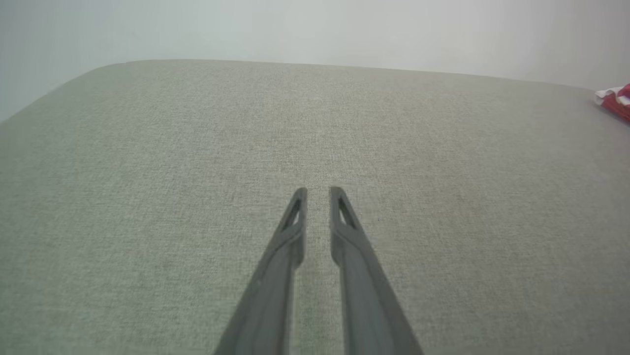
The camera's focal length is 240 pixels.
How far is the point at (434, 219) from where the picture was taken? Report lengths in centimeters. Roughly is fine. Approx. 18 cm.
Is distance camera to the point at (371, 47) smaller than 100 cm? Yes.
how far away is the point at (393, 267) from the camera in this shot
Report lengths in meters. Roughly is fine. Approx. 0.15 m.
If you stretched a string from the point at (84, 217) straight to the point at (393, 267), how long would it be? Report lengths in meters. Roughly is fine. Approx. 0.21 m.
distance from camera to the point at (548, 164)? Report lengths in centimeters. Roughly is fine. Approx. 22 cm.
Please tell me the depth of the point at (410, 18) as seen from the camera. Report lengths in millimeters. Approx. 508 mm.
